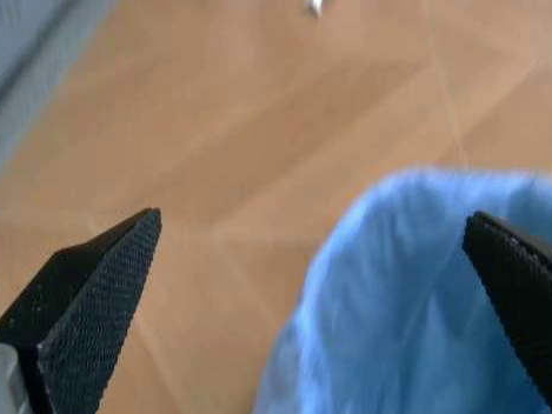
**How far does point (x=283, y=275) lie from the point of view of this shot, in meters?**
0.526 m

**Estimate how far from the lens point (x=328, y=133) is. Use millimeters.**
690 mm

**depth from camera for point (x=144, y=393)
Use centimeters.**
44.0 cm

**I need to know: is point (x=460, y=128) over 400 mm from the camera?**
yes

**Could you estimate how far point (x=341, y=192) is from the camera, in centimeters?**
61.0 cm

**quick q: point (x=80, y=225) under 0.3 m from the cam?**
no

